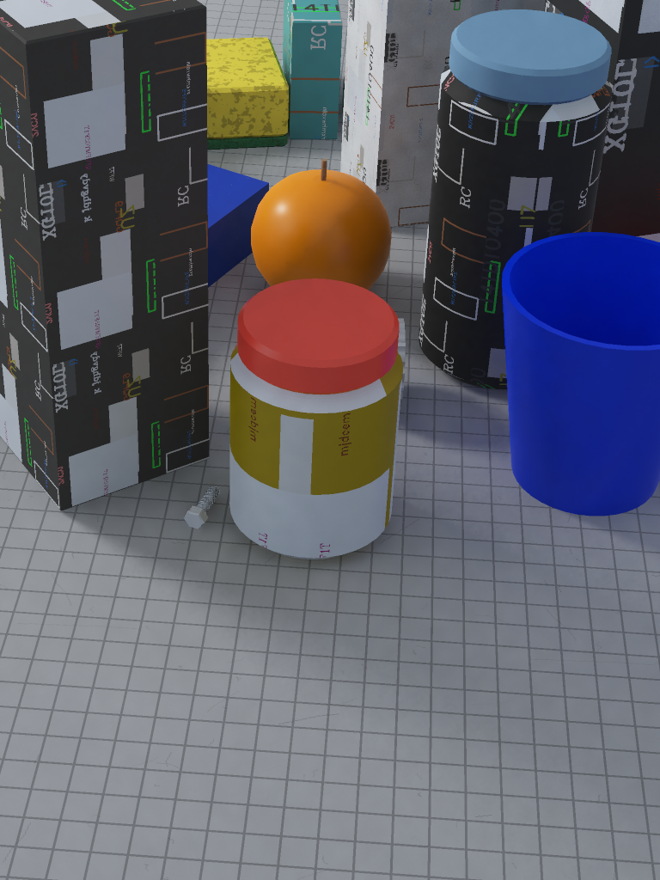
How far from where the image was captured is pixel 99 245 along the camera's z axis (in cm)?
59.0

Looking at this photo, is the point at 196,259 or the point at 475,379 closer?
the point at 196,259

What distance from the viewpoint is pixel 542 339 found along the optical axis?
610 mm

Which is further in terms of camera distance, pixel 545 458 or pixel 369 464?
pixel 545 458

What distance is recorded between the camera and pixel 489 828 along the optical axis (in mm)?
529

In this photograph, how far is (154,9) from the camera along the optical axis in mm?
558

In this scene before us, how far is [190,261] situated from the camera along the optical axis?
61.8 cm

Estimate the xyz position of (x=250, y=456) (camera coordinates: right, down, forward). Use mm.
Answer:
(-30, 6, 607)

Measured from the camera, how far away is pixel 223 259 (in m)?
0.80

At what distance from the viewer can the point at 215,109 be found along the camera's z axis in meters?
0.89

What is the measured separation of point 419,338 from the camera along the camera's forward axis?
74.5 cm

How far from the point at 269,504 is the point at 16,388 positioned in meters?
0.12

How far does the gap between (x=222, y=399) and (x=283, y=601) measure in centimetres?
13.4

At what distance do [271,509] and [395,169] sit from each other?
0.27m

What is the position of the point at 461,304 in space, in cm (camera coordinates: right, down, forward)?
(5.7, -5.9, 70.5)

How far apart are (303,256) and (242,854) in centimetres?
31.3

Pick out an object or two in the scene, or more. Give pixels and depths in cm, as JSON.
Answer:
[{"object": "jar", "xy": [314, 418], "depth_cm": 58.4}]
